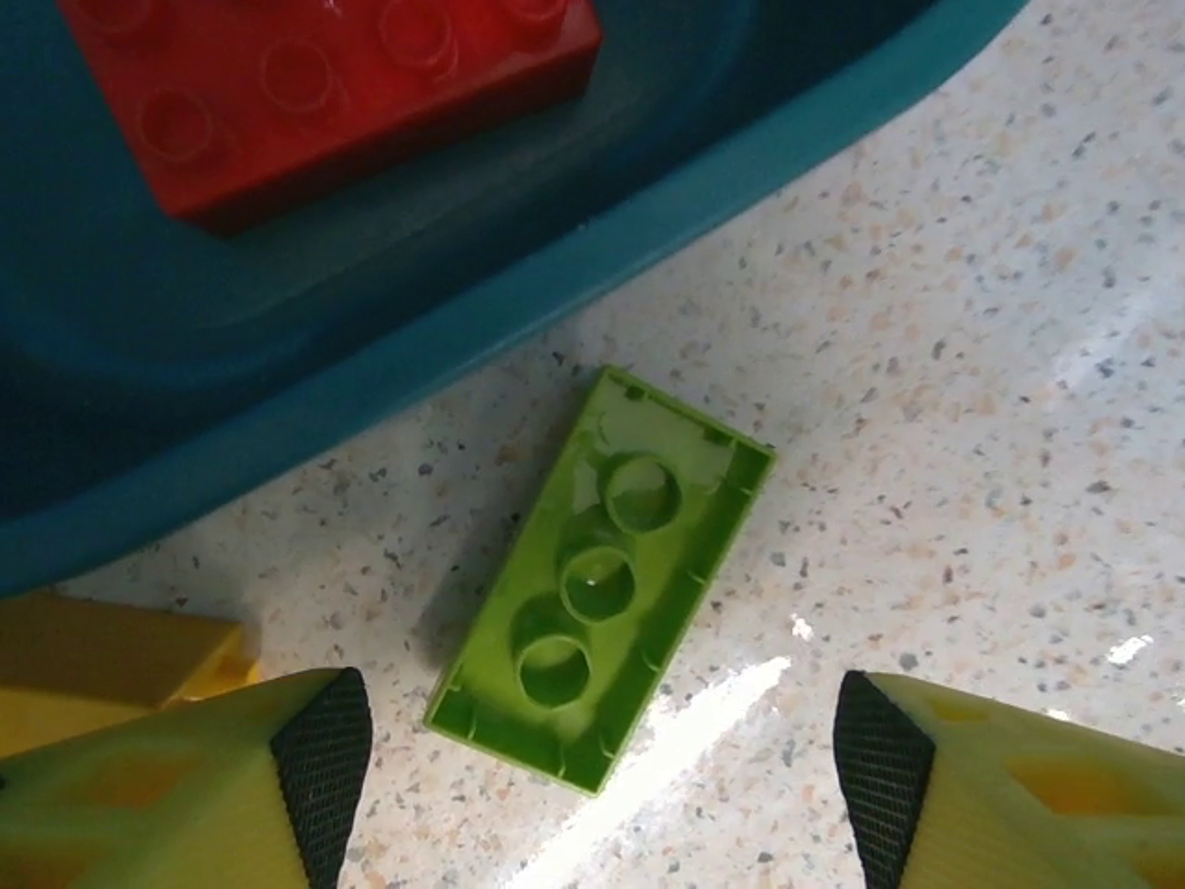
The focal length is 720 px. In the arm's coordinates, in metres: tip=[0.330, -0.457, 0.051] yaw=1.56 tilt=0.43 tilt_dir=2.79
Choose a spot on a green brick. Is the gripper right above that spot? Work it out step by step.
Green brick: pixel (602, 578)
Going straight down, the gripper lands at: (580, 645)
Gap right in the picture ≈ 0.004 m
Gap up in the picture ≈ 0.010 m
Picture right, in the arm's axes = (cos(yaw), sin(yaw)) = (cos(1.56), sin(1.56)) = (0.011, 1.000)
Picture up, in the arm's axes = (-sin(yaw), cos(yaw)) = (-1.000, 0.011)
Move = gap right × picture right + gap up × picture up = 0.004 × (0.011, 1.000) + 0.010 × (-1.000, 0.011) = (-0.010, 0.004) m
Target = tip + move = (0.330, -0.457) + (-0.010, 0.004) = (0.320, -0.453) m
Distance to move = √((-0.010)² + 0.004²) = 0.011 m
Lined up (within 0.02 m)? 0.011 < 0.02, so yes
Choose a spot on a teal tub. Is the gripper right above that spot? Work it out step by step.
Teal tub: pixel (556, 278)
Going straight down, the gripper lands at: (580, 645)
Gap right in the picture ≈ -0.009 m
Gap up in the picture ≈ 0.049 m
Picture right, in the arm's axes = (cos(yaw), sin(yaw)) = (cos(1.56), sin(1.56)) = (0.011, 1.000)
Picture up, in the arm's axes = (-sin(yaw), cos(yaw)) = (-1.000, 0.011)
Move = gap right × picture right + gap up × picture up = -0.009 × (0.011, 1.000) + 0.049 × (-1.000, 0.011) = (-0.049, -0.008) m
Target = tip + move = (0.330, -0.457) + (-0.049, -0.008) = (0.281, -0.465) m
Distance to move = √((-0.049)² + (-0.008)²) = 0.050 m
Lined up (within 0.02 m)? 0.050 ≥ 0.02, so no
